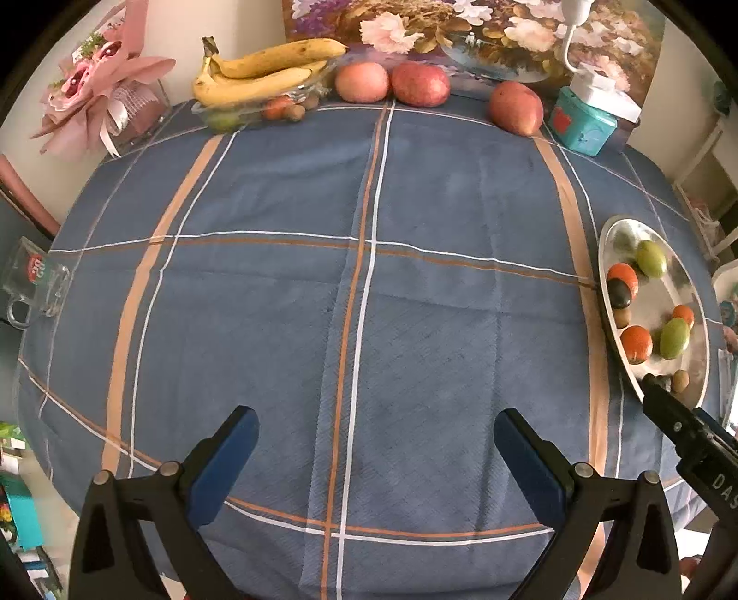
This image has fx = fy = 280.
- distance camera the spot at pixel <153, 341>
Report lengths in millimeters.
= 198
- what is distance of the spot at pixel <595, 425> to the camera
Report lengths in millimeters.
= 172
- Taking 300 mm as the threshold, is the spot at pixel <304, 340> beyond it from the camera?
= no
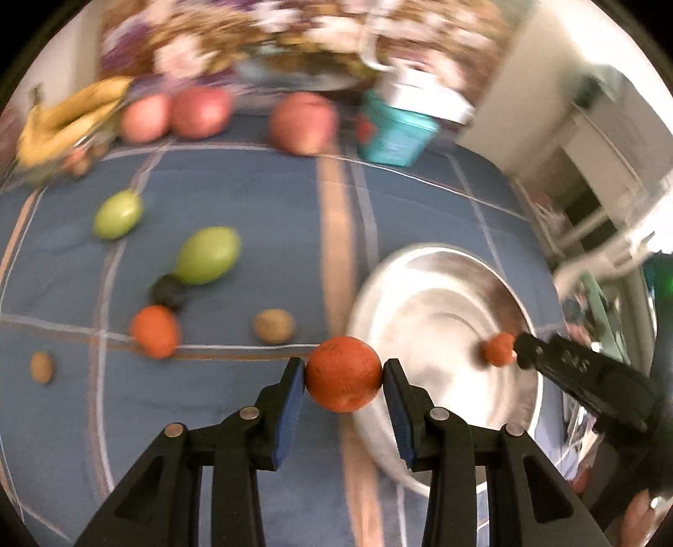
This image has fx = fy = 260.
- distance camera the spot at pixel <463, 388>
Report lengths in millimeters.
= 223
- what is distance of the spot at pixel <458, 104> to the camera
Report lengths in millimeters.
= 232
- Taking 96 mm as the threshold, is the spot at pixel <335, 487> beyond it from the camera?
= yes
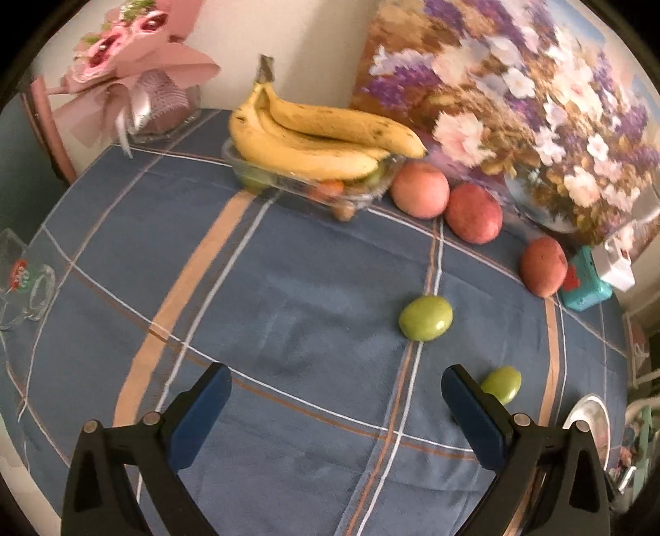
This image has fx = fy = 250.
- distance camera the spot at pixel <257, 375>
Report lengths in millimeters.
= 195
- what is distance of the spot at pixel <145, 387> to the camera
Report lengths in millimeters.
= 170
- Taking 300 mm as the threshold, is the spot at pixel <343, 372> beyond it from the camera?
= no
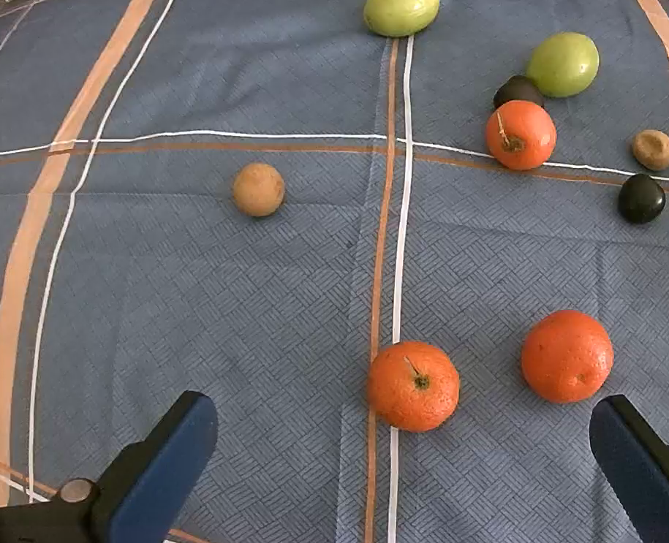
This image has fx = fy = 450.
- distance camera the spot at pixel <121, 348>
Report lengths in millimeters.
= 211
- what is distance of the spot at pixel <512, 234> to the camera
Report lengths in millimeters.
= 210
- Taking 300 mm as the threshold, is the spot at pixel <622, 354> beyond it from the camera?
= no
